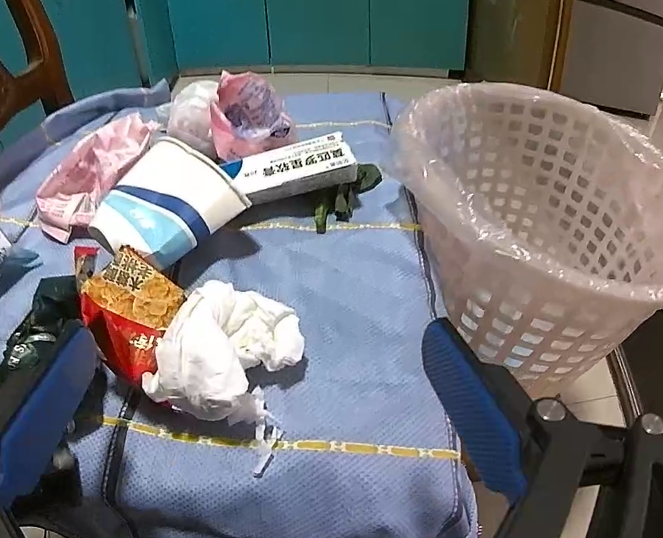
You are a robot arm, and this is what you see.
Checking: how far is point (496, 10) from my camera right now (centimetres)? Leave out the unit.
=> 116.0
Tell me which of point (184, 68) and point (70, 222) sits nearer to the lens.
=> point (70, 222)
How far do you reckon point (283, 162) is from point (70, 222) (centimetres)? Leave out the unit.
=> 16.9
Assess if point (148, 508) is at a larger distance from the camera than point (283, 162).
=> Nope.
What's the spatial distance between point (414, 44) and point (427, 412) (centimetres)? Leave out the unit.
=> 166.2
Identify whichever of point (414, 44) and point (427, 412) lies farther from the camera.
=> point (414, 44)
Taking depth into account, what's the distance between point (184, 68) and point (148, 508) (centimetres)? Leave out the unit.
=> 180.9
